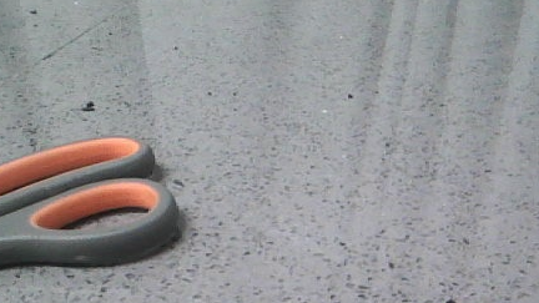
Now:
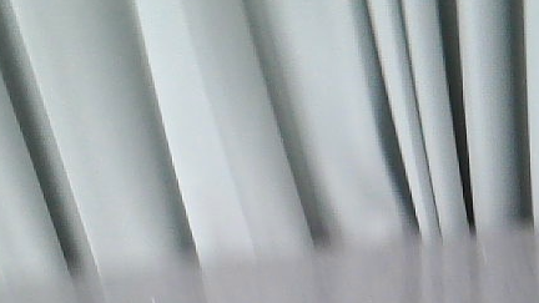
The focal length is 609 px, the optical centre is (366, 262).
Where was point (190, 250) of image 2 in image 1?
out of view
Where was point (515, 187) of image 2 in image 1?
out of view
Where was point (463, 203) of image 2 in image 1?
out of view
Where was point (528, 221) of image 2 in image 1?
out of view
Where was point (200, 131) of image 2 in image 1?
out of view
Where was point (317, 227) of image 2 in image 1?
out of view
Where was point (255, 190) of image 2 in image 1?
out of view
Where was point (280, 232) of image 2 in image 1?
out of view
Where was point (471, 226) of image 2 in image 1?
out of view
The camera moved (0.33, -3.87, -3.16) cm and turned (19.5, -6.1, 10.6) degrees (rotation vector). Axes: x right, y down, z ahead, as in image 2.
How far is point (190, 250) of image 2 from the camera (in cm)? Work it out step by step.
In image 1: out of view, so can't triangulate
Depth by eye ≈ 67.8 cm
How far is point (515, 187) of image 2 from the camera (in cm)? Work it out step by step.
In image 1: out of view, so can't triangulate
Depth by eye ≈ 62.0 cm
